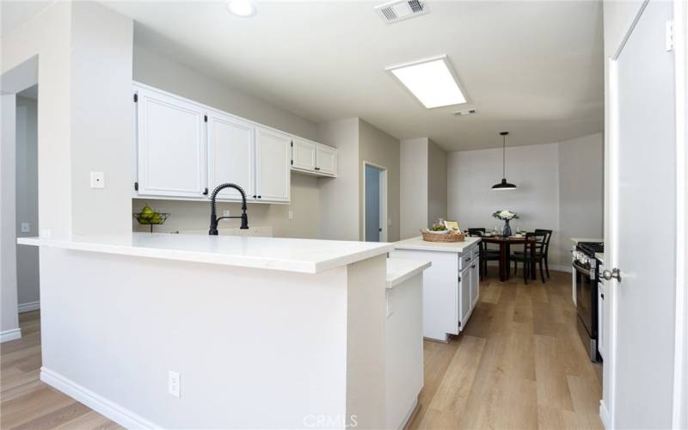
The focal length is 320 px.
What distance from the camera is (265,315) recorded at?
1288 mm

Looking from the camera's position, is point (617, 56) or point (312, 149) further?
point (312, 149)

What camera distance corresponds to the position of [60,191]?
2.06 m

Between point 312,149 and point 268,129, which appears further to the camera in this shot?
point 312,149

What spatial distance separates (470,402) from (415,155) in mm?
4819

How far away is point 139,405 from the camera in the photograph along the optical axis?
1.73 metres

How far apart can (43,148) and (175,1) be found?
134 centimetres

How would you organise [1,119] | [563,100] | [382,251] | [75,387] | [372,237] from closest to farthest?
[382,251]
[75,387]
[1,119]
[563,100]
[372,237]

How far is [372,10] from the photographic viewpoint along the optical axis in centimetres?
227

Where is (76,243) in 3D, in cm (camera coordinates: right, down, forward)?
(-125, 13, 150)

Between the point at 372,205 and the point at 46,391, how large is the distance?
4392 millimetres

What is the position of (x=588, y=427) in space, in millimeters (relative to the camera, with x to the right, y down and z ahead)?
(1375, 1196, 1812)

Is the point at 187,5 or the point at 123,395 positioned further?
the point at 187,5

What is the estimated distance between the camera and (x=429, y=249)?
305 centimetres

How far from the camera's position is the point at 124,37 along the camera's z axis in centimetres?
229

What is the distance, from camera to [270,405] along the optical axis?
1298mm

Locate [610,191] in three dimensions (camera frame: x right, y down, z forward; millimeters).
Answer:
(1420, -126, 1720)

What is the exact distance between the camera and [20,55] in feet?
7.95

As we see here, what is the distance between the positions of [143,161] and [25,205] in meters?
2.94

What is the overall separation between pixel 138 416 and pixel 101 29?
7.96ft

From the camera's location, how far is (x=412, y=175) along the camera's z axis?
6.25m

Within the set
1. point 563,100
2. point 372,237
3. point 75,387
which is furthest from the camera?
point 372,237

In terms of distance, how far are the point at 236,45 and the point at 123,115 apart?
1.07 m
